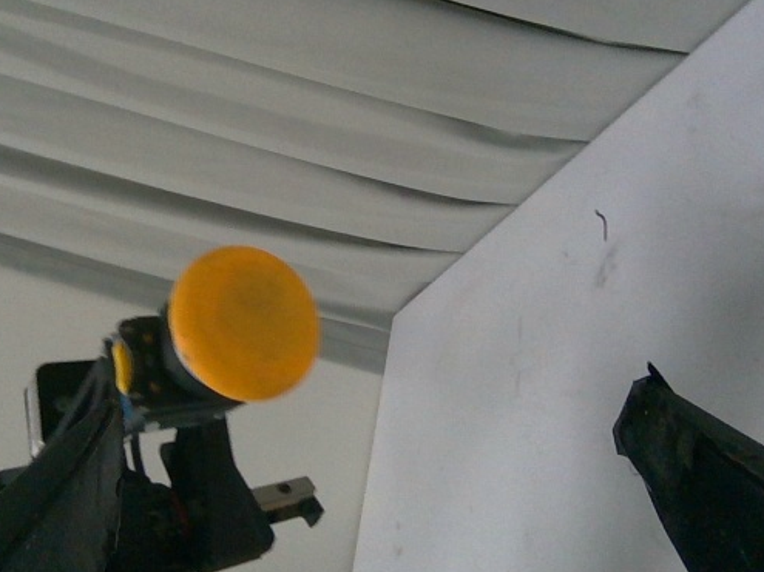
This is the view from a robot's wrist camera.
Input: More than 2cm wide: is that true of the round yellow cap? (yes/no)
Output: yes
Input: what depth is the round yellow cap at
A rough figure will do.
Output: It's 15cm away.
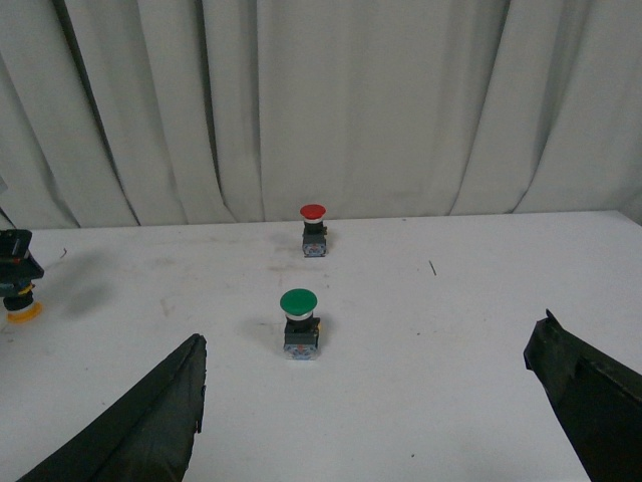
Input: More than 8.9cm wide: is that true of the green button at <297, 301>? (yes/no)
Output: no
Input: what depth is the green button at <297, 301> at
A rough figure will do.
Output: It's 42cm away.
